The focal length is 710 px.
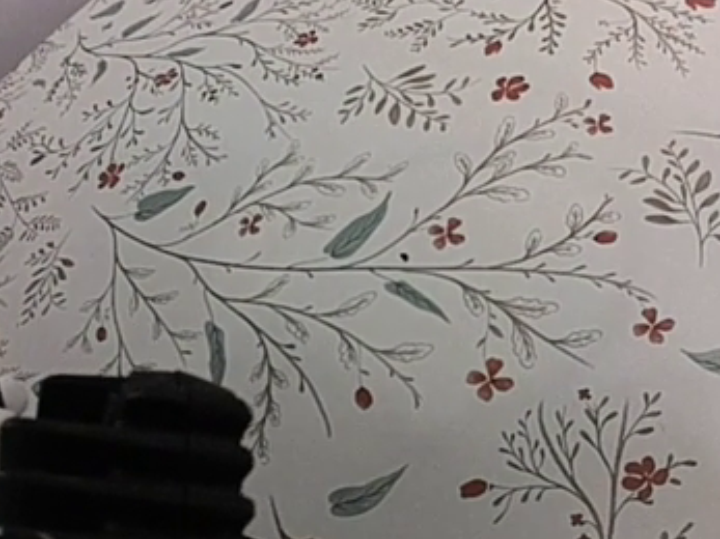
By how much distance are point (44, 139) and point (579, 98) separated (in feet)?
1.05

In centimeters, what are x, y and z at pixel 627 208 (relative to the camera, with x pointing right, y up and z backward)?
(9.4, 2.2, -23.7)

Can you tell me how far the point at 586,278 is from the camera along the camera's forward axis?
8.93 inches

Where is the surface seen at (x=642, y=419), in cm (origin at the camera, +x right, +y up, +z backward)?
(8.3, -4.4, -19.3)

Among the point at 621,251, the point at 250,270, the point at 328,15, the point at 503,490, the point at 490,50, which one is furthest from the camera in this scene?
the point at 328,15

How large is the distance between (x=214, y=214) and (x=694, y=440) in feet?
0.71

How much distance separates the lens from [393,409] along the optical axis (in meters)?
0.23

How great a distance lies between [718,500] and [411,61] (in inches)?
9.30

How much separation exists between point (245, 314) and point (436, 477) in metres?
0.10

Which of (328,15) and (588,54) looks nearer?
(588,54)

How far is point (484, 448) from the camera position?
0.676 ft

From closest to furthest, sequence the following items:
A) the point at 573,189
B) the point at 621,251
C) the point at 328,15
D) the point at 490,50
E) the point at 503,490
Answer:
the point at 503,490 → the point at 621,251 → the point at 573,189 → the point at 490,50 → the point at 328,15

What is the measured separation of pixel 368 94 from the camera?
12.67 inches

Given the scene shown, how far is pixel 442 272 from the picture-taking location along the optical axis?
248 millimetres

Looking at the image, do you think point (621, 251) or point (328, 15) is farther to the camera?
point (328, 15)

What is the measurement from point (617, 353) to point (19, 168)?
362mm

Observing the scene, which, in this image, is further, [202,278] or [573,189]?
[202,278]

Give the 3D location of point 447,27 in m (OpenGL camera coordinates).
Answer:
(0.042, 0.119, -0.332)

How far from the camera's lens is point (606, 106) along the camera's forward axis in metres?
0.27

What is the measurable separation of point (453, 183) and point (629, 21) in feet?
0.39

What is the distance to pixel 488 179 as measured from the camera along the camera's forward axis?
266 millimetres

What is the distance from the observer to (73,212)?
1.157 ft

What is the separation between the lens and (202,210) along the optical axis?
31.4 centimetres
